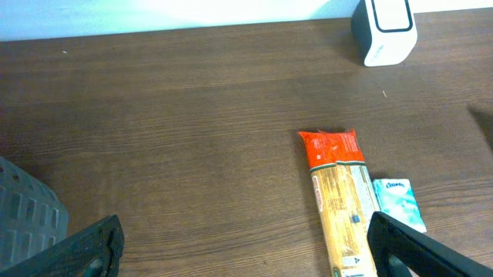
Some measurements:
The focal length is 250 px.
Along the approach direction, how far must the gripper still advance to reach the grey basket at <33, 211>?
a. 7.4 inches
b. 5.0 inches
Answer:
b. 5.0 inches
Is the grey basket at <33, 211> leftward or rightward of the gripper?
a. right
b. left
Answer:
b. left
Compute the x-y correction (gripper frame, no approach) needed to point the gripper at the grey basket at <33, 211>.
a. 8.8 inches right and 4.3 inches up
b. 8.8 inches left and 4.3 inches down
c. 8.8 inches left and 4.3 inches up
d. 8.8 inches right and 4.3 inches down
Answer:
b. 8.8 inches left and 4.3 inches down
